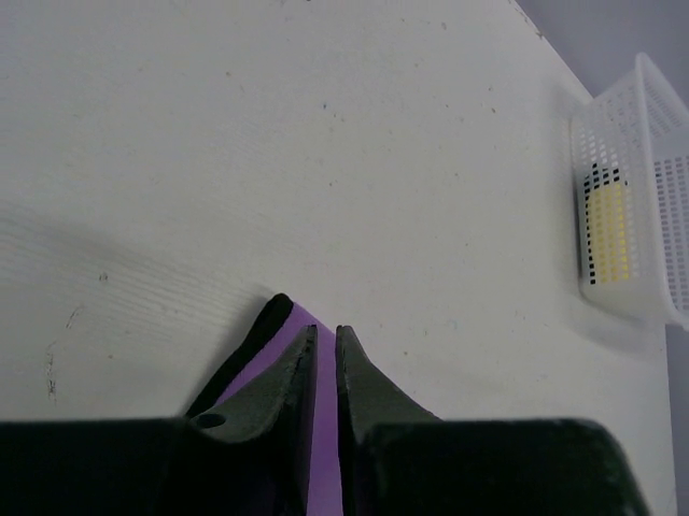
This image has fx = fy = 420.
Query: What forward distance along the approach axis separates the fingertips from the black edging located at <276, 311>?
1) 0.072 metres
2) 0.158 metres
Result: 1
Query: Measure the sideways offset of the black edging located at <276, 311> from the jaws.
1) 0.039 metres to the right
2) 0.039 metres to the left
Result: 2
